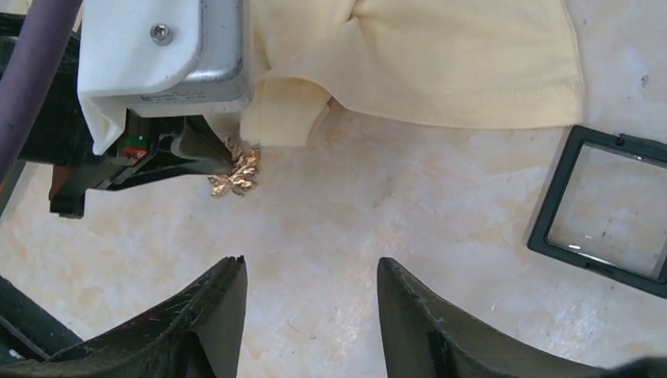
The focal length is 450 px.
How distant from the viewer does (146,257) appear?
12.17 inches

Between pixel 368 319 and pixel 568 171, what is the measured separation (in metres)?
0.135

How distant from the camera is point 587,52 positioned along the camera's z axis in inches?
9.78

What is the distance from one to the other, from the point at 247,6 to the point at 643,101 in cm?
21.3

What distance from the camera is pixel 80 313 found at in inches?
12.56

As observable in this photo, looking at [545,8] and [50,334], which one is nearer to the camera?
[545,8]

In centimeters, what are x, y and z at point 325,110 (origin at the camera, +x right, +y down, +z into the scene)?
(-0.5, -4.5, 26.4)

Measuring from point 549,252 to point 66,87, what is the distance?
233mm

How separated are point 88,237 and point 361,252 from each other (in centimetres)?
20.5

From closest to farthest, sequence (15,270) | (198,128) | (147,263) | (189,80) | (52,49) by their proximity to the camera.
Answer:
(52,49) → (189,80) → (198,128) → (147,263) → (15,270)

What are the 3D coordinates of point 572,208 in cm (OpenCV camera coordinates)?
(12.6, 1.1, 24.0)

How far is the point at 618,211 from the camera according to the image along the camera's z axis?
234 millimetres

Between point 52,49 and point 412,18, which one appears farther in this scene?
point 412,18

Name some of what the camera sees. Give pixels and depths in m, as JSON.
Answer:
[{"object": "brooch", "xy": [237, 176], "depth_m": 0.295}, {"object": "garment", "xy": [440, 46], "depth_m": 0.266}]

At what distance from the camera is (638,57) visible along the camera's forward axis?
24.1cm

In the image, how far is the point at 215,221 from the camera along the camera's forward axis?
0.298 m

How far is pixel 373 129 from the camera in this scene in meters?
0.276

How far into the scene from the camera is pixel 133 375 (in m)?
0.059
